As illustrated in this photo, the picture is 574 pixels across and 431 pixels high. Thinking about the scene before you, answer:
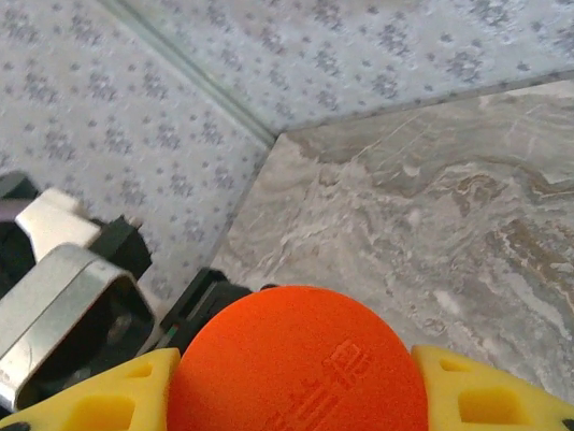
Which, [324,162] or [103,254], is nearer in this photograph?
[103,254]

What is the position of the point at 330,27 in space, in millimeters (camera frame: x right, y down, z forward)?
(55, -237, 527)

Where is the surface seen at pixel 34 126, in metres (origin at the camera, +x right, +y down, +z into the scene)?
(-0.371, -0.131, 0.613)

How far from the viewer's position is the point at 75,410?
7.1cm

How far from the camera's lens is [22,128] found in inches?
23.75

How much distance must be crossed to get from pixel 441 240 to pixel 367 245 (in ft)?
0.303

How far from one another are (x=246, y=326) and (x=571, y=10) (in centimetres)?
44.3

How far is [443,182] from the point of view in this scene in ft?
1.511

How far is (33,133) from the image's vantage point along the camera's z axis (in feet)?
2.010

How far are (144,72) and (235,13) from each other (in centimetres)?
21.2

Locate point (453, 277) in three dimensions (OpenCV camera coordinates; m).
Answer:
(0.155, 0.058, 0.391)

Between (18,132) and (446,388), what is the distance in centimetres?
68.8

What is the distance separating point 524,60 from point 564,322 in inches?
11.05

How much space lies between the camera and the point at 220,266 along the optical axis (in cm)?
69.7

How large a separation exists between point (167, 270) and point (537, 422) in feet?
2.380

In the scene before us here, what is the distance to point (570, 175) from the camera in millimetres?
364

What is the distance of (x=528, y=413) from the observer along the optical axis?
0.069 m

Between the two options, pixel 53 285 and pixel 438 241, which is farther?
pixel 438 241

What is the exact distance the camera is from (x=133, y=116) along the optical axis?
69.9 cm

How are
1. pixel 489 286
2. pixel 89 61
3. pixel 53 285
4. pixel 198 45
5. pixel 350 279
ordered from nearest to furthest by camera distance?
pixel 53 285, pixel 489 286, pixel 350 279, pixel 89 61, pixel 198 45

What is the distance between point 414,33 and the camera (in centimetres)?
47.6

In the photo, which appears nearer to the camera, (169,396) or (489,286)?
(169,396)

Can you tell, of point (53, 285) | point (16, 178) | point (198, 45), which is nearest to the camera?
point (53, 285)
